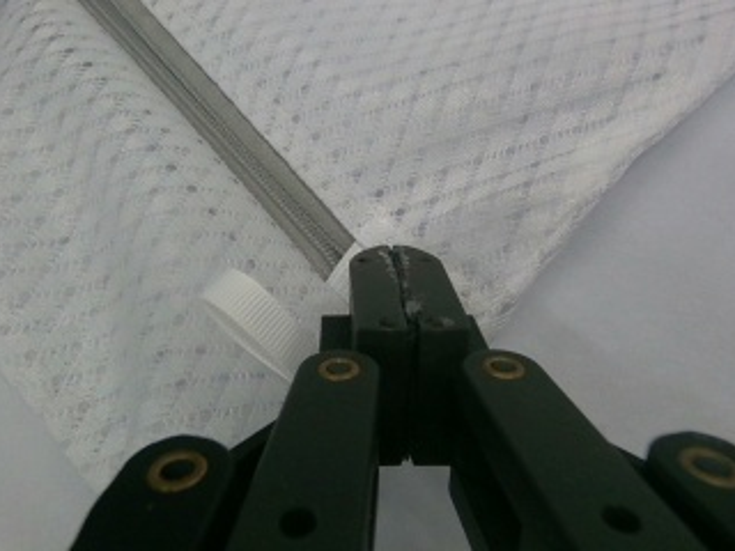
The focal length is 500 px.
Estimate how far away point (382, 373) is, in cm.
7.7
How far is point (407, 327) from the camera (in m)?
0.077
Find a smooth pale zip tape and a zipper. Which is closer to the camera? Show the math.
Smooth pale zip tape: at (246, 311), depth ≈ 9.4 cm
Zipper: at (306, 221), depth ≈ 11.7 cm
Depths: 9.4 < 11.7
Answer: smooth pale zip tape
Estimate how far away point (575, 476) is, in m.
0.051
